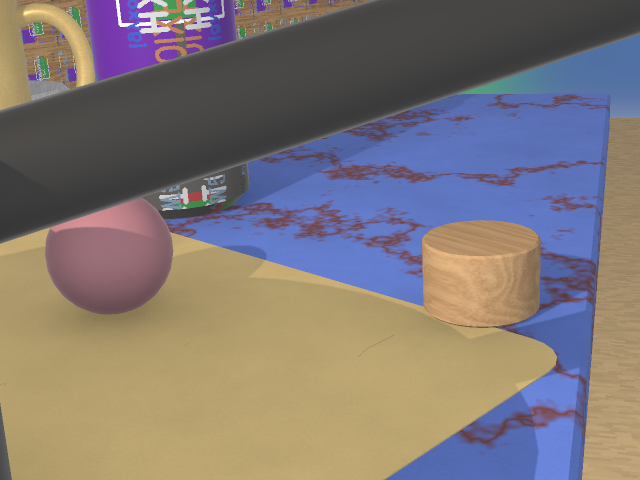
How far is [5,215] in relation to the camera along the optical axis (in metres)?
0.158

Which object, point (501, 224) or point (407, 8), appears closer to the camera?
point (407, 8)

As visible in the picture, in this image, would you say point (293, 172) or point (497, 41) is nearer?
point (497, 41)

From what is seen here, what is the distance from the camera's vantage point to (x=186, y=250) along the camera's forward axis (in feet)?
1.275

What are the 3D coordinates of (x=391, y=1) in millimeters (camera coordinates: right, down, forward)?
(13, -44, 175)

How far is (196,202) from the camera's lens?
42.6cm

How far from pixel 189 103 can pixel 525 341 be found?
0.527ft

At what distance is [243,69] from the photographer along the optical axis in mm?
165

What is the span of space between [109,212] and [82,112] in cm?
15.1

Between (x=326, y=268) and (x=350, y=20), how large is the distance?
19.5 cm

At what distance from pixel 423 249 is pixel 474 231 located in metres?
0.020

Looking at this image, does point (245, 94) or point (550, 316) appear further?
point (550, 316)

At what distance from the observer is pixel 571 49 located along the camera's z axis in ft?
0.607

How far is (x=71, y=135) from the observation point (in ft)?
0.518

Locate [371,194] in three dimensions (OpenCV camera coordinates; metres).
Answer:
(0.025, -0.022, 0.454)

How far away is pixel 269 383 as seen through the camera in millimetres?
271

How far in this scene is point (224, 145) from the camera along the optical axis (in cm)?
16.6
